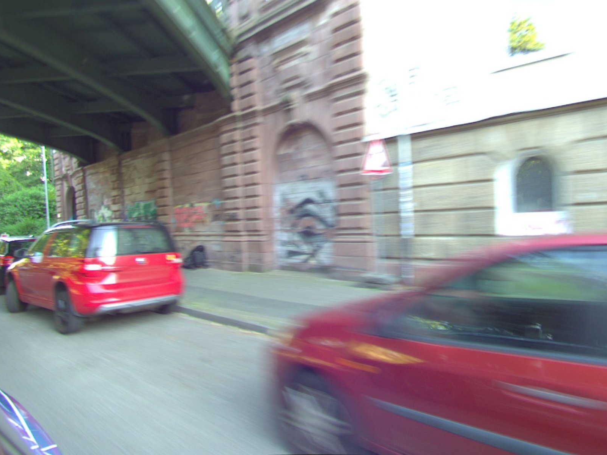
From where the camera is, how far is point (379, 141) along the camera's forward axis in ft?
23.4

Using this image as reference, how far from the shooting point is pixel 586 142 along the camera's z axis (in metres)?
5.49

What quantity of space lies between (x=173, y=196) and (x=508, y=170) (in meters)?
10.8

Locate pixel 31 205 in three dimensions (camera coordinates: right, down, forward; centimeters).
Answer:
(-2148, -171, 3084)

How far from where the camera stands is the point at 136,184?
15450 millimetres

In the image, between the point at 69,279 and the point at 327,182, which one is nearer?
the point at 69,279

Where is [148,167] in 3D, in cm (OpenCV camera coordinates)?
(-590, -225, 1472)

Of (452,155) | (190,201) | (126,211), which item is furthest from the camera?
(126,211)

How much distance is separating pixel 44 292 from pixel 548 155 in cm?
837

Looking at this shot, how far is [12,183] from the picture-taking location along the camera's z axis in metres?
35.0

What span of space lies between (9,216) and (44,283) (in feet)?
97.4

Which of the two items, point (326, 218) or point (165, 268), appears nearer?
point (165, 268)

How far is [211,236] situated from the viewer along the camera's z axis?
469 inches

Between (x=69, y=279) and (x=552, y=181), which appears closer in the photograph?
(x=69, y=279)

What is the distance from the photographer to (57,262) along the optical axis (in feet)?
19.2

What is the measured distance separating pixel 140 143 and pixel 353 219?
12.1 meters

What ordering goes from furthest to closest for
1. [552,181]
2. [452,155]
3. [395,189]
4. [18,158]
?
[18,158] > [395,189] > [452,155] > [552,181]

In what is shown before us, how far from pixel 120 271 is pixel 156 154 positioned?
9.25 metres

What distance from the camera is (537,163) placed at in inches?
245

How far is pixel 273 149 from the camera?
1014 cm

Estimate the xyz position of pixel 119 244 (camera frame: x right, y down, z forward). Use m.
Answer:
(-2.73, 0.24, 5.76)

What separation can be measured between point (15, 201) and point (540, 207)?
120 feet

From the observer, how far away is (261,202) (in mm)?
10267
